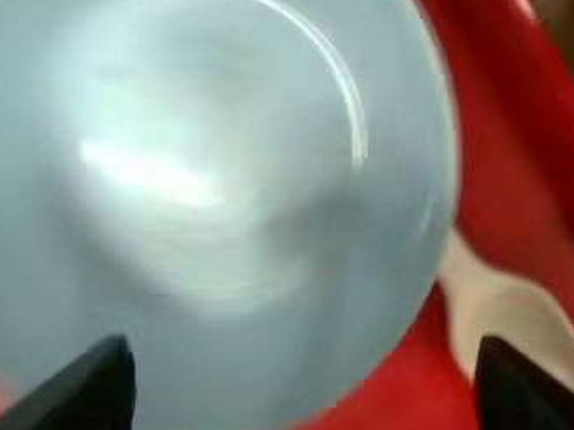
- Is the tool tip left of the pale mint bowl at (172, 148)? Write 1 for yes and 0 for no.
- 0
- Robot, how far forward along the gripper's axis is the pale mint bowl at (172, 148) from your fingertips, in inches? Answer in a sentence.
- The gripper's remaining advance to be level with the pale mint bowl at (172, 148) is 2.8 inches.
